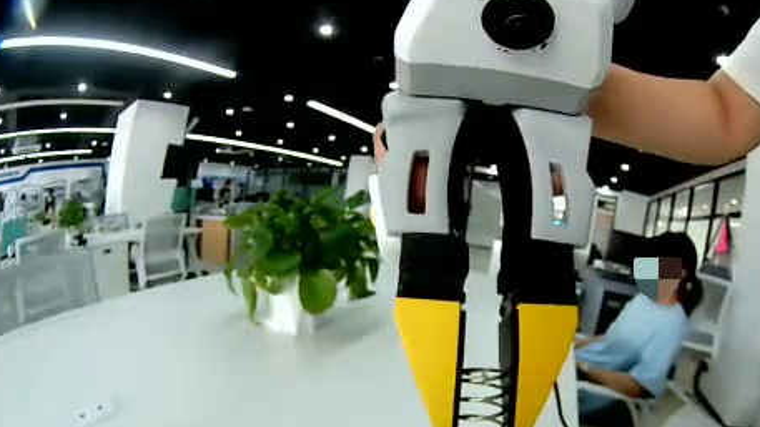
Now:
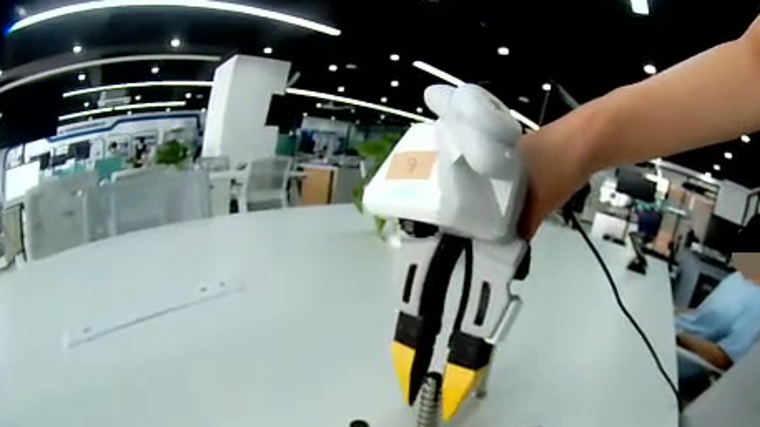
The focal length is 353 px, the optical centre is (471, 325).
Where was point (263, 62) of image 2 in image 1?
[163, 107]
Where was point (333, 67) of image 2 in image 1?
[230, 110]
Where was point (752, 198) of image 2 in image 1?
[652, 205]
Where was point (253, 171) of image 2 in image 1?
[149, 232]
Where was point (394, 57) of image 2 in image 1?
[289, 98]
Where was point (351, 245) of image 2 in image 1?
[226, 333]
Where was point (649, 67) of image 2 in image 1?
hidden
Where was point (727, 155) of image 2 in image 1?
[624, 166]
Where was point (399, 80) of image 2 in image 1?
[295, 121]
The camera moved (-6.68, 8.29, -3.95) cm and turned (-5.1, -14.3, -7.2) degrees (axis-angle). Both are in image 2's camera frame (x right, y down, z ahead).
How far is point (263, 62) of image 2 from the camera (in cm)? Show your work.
Match in image 1: (163, 107)
Lens distortion: too large to triangulate
Estimated depth ≈ 375.1 cm
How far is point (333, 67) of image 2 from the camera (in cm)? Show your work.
Match in image 1: (230, 110)
Lens distortion: too large to triangulate
Estimated depth ≈ 445.2 cm
